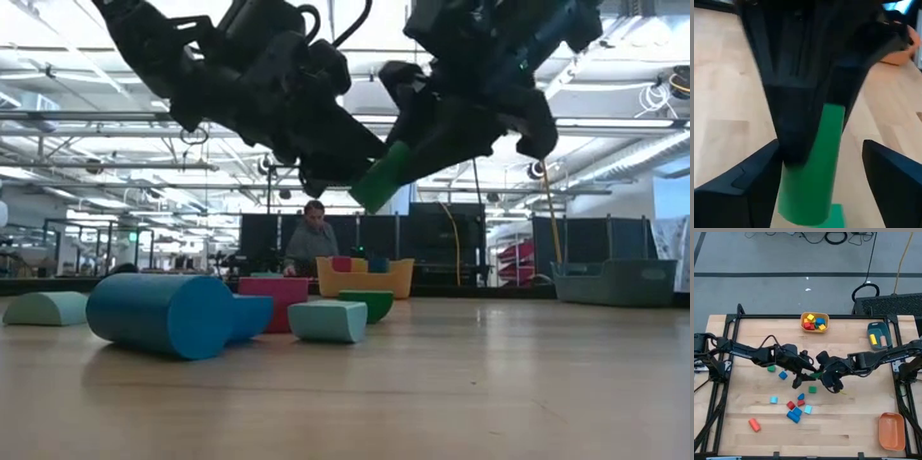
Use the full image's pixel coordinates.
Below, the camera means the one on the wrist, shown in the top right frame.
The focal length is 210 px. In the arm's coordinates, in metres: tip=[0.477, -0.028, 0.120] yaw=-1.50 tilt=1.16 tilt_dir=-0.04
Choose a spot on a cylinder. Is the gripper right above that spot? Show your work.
Cylinder: at (812, 174)
Where the gripper would land: (785, 225)
Error right in the image ≈ -0.006 m (measured in the arm's xy plane; from this camera angle, the point appears right of the landing spot)
Error up in the image ≈ -0.015 m (measured in the arm's xy plane; from this camera angle, the point appears above the landing spot)
Image right, in the arm's axes = (cos(yaw), sin(yaw)) = (cos(-1.50), sin(-1.50)) = (0.071, -0.997)
Image up, in the arm's axes = (-sin(yaw), cos(yaw)) = (0.997, 0.071)
Move = error right * image right + error up * image up = -0.006 * (0.071, -0.997) + (-0.015) * (0.997, 0.071) = (-0.015, 0.005) m
Goal = tip + move = (0.477, -0.028) + (-0.015, 0.005) = (0.462, -0.023) m
Length of the move = sqrt((-0.015)^2 + 0.005^2) = 0.016 m
Lined up (within 0.02 m)? 0.016 < 0.02, so yes
